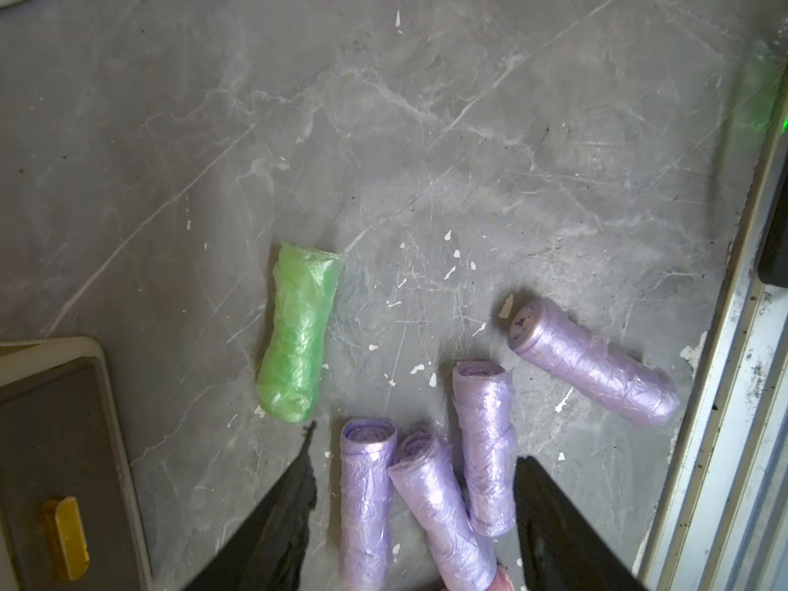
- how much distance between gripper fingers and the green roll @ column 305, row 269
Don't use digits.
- thirteen centimetres
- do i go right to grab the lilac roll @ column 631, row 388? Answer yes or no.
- yes
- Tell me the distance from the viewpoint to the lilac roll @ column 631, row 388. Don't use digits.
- twenty centimetres
